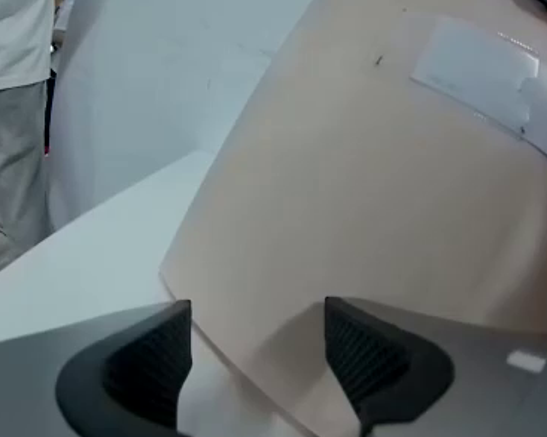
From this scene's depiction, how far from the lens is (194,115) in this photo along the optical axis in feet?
1.721

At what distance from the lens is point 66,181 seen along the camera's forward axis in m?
0.637

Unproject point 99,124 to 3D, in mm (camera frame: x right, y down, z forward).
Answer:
(-532, -274, 540)

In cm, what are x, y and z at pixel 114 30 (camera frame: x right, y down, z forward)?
(-44.5, -51.0, 41.2)

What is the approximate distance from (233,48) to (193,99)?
163 mm

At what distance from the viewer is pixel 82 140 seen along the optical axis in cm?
56.6

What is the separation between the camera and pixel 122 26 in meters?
0.408

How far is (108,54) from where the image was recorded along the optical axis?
0.444 metres

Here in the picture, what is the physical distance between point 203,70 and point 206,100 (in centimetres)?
7.6

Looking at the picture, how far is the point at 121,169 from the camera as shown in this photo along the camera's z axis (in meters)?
0.605

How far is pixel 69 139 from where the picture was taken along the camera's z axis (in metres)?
0.565

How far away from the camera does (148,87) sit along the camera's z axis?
491 millimetres

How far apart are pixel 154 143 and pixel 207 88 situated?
0.723 feet

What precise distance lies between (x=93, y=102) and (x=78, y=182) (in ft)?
0.983

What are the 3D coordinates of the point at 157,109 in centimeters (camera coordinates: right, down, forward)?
(-31.4, -28.9, 52.0)

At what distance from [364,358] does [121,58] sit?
762 millimetres

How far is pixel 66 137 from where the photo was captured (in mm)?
563

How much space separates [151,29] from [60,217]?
80.9cm
